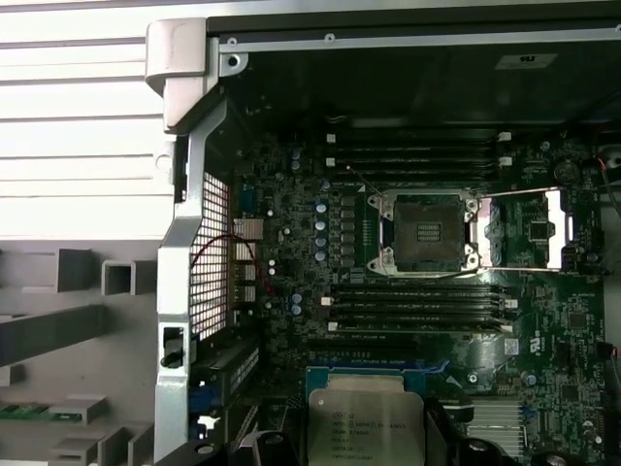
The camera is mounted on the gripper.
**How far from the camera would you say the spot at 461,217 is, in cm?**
Approx. 32.2 cm.

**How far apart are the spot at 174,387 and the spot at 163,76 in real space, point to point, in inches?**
Approx. 6.2 in.

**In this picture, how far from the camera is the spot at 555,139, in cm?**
Approx. 32.2 cm.

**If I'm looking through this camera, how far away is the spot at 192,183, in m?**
Approx. 0.206 m.

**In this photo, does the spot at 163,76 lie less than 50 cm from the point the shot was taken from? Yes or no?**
Yes.

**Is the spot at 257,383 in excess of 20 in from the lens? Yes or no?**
No.

